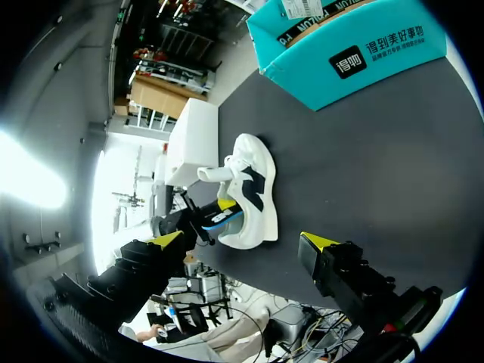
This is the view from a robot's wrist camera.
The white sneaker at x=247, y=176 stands fifteen centimetres high.
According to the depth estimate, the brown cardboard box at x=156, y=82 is two hundred fifty-two centimetres from the camera.
